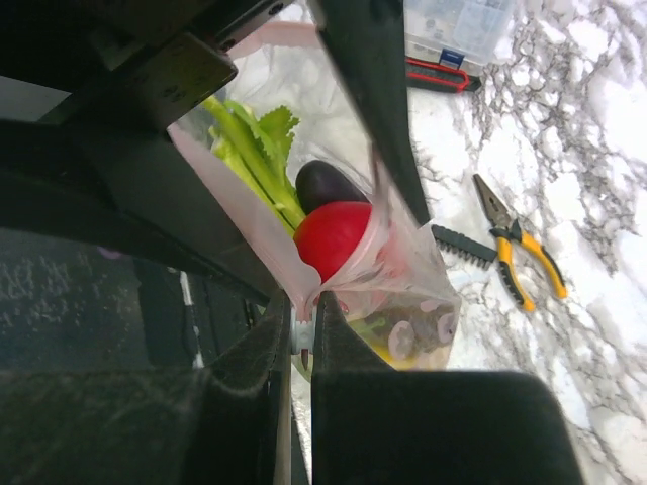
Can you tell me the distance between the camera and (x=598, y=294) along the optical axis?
430 millimetres

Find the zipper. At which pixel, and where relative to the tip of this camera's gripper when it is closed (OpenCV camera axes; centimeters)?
(235, 210), offset (-2.9, -3.3, 0.4)

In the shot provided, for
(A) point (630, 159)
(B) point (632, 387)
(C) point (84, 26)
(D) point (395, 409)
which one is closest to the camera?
(D) point (395, 409)

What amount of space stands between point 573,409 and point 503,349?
92 millimetres

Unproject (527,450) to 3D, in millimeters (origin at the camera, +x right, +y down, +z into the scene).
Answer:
(15, 15, 29)

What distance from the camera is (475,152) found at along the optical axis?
0.470 m

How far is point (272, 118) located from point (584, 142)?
15.38 inches

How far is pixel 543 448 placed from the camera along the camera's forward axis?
0.097 feet

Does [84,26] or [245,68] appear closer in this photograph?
[84,26]

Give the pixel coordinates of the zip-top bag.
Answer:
[409,288]

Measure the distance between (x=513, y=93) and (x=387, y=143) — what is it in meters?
0.451

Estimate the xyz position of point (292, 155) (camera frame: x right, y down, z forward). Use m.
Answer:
(-0.041, -0.111, 0.490)

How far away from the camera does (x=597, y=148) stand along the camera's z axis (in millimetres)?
458

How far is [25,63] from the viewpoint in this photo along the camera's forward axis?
97mm

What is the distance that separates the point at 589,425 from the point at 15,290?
68.1cm

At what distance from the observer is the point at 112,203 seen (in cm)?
9.7

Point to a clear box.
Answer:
[460, 25]

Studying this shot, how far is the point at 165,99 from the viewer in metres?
0.125

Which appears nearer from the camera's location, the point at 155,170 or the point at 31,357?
the point at 155,170

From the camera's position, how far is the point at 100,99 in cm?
10.5
